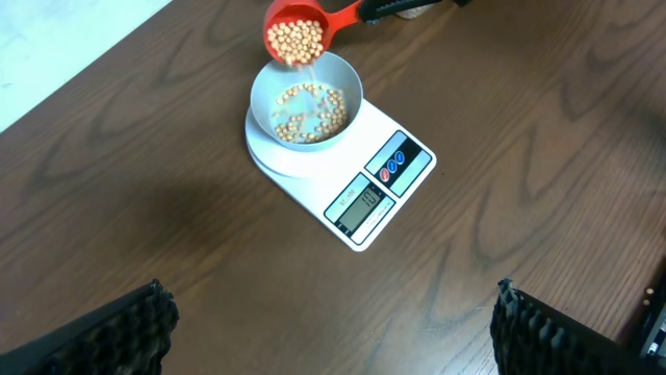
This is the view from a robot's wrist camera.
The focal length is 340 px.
Q: Fingertips: closer than 17 centimeters to the display?
A: no
Q: how far to the white scale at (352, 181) from the fingertips
A: 30.2 centimeters
